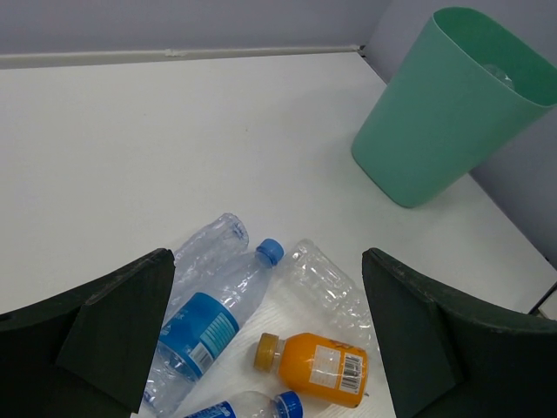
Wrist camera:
**If the arm swaps the places of the short orange bottle @ (324, 367) and the blue-label bottle @ (204, 320), which way does the short orange bottle @ (324, 367) travel in the image, left or right?**
left

**Which way would a fan aimed from the blue-label bottle @ (204, 320) at the short orange bottle @ (324, 367) push the air, right or left as seen by the camera?**
right

**A person stands in front of the camera, facing it. Which of their hands, left or right, is farther from the teal bin @ (432, 122)?**
right

